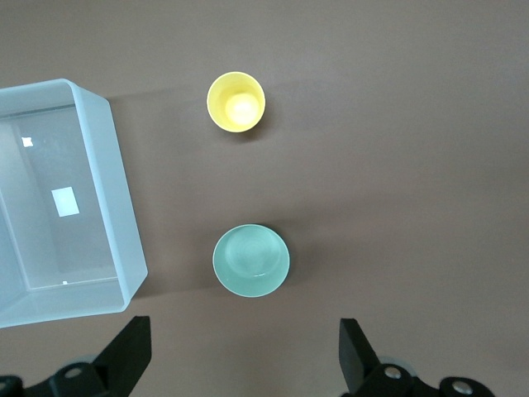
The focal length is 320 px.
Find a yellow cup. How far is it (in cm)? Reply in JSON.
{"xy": [235, 95], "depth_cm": 46.9}
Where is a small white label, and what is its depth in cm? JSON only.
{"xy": [63, 196], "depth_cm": 52.9}
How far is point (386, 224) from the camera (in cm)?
52.6
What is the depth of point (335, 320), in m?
0.561
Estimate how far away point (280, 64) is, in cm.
48.3
